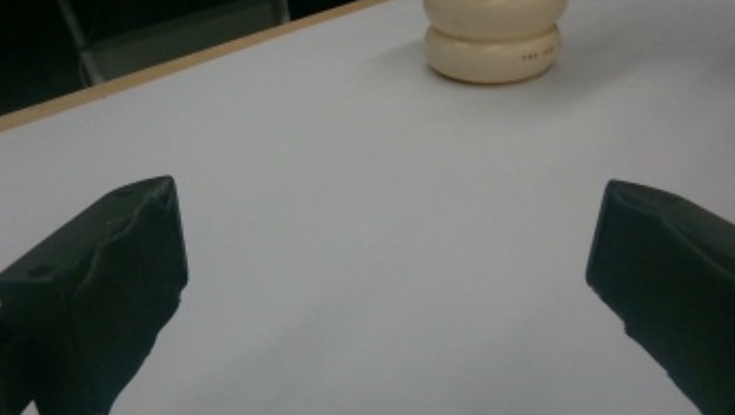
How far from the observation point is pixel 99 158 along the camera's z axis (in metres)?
0.31

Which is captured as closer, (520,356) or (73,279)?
(73,279)

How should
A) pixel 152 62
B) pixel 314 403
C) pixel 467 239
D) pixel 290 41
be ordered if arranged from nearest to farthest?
pixel 314 403, pixel 467 239, pixel 290 41, pixel 152 62

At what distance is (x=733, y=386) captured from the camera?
66 millimetres

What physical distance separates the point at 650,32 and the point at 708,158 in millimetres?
214

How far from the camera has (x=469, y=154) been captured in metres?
0.28

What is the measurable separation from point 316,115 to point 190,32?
166.5cm

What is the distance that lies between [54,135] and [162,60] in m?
1.55

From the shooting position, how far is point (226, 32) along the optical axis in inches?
72.36

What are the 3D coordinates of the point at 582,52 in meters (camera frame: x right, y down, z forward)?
(0.181, -0.131, 0.397)

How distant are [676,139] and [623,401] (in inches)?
7.49

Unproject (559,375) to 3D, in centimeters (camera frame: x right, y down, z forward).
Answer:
(6.7, 5.9, 16.3)

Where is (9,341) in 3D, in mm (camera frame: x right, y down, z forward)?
(-49, 18, 61)

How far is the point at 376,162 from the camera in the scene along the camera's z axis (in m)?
0.28

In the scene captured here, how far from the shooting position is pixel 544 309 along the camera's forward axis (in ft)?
0.61

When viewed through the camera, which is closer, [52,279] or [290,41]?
[52,279]

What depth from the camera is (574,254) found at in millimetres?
209

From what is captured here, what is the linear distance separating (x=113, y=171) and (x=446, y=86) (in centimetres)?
24.6

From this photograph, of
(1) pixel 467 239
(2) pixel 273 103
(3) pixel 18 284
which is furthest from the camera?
(2) pixel 273 103

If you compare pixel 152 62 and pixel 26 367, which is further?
pixel 152 62

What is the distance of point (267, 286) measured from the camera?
0.21m

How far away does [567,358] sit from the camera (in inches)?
6.60

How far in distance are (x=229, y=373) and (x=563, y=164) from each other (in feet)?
0.68
